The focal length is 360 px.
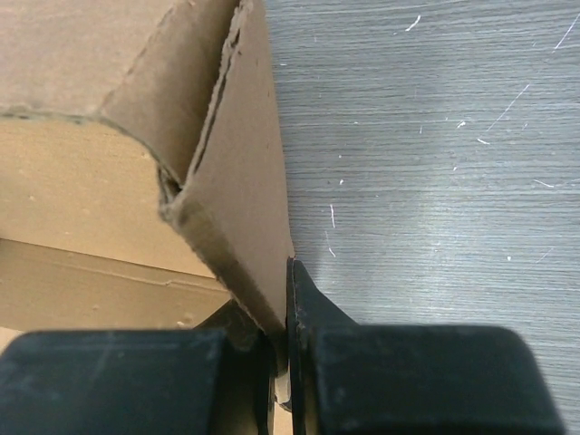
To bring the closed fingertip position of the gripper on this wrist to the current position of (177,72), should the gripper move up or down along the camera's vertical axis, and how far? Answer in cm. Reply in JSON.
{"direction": "up", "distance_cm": 4.5}

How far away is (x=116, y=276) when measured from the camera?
0.23 meters

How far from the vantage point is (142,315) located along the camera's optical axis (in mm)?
216

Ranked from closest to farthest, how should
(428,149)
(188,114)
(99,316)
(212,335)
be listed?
(212,335) → (188,114) → (99,316) → (428,149)

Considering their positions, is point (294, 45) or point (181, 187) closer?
point (181, 187)

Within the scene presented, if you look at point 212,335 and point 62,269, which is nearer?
point 212,335

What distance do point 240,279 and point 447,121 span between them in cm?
21.2

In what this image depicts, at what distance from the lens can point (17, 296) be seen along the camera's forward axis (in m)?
0.23

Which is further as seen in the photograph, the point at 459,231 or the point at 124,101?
the point at 459,231

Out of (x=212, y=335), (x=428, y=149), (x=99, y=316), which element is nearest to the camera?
(x=212, y=335)

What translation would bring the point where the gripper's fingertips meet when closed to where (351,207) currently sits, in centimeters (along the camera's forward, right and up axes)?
(10.2, 4.9, 2.8)

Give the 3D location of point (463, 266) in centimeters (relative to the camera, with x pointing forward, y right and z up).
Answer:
(24.4, 12.3, -3.1)

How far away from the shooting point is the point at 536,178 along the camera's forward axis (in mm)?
230

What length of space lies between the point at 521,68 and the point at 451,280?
0.472 feet

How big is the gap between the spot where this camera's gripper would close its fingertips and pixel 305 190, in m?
0.12

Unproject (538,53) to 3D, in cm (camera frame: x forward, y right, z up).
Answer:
(22.0, 15.8, 10.5)

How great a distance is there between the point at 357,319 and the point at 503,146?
154 mm

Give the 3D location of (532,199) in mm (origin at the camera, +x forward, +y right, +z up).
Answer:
(232, 163, 14)

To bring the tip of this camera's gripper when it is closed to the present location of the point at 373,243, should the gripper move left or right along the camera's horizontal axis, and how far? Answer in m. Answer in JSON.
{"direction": "right", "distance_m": 0.065}

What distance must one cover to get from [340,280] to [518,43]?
0.19m

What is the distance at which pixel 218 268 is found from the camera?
0.07 metres

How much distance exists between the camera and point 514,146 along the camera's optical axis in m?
0.23

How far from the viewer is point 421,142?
0.24 m

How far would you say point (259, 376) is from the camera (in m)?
0.08

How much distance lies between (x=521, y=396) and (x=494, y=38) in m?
0.26

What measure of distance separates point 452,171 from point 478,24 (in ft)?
0.31

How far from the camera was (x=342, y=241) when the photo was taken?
0.26 metres
